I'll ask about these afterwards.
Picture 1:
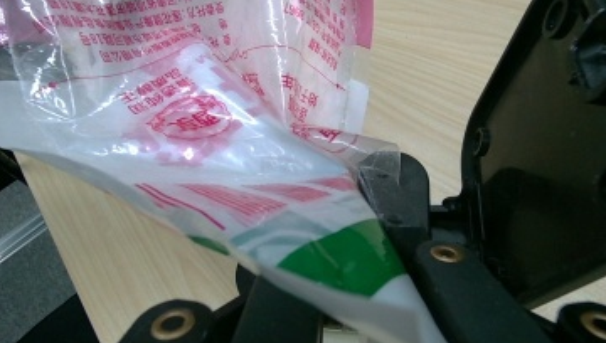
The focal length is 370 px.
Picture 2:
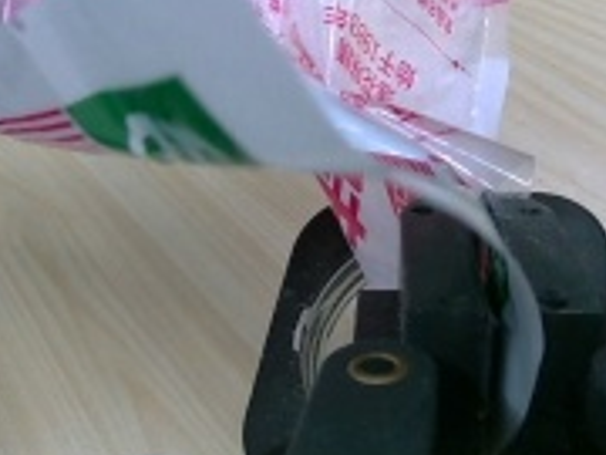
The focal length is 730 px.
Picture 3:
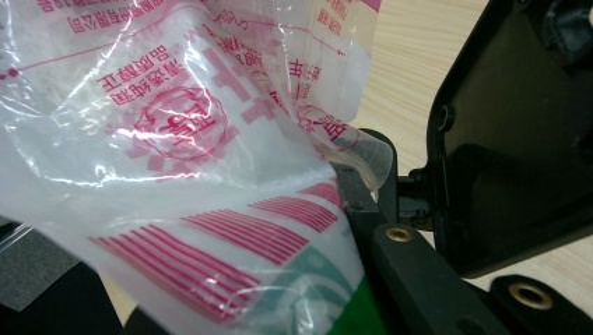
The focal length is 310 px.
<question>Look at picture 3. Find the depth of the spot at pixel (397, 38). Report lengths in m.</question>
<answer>0.305</answer>
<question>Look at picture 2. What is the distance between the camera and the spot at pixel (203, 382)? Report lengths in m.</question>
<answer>0.261</answer>
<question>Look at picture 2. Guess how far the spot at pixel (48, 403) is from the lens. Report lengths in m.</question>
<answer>0.278</answer>
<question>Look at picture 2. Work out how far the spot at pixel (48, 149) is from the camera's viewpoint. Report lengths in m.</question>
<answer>0.358</answer>
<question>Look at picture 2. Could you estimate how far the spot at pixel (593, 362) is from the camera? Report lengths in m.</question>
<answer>0.070</answer>
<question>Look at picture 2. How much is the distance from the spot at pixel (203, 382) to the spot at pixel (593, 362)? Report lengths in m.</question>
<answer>0.205</answer>
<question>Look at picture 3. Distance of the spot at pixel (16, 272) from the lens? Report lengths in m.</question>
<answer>1.031</answer>
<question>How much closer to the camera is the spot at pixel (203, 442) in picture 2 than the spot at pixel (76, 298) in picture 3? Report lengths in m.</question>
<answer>0.047</answer>
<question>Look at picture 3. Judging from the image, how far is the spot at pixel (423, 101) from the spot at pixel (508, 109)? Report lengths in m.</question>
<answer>0.190</answer>
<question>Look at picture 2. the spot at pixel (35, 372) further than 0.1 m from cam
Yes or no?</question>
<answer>yes</answer>
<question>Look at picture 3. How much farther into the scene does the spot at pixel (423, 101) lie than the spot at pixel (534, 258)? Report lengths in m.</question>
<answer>0.081</answer>
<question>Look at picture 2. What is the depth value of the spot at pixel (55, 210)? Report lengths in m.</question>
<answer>0.333</answer>
